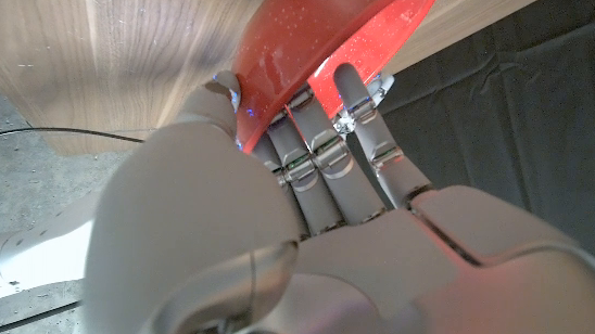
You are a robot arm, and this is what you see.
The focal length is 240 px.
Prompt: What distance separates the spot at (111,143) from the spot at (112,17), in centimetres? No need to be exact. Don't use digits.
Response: fifty-three centimetres

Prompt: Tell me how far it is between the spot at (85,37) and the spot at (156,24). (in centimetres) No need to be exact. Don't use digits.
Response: eight centimetres

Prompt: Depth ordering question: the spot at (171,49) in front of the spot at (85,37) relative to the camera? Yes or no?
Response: no

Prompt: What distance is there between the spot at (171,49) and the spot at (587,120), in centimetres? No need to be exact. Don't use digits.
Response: sixty-four centimetres

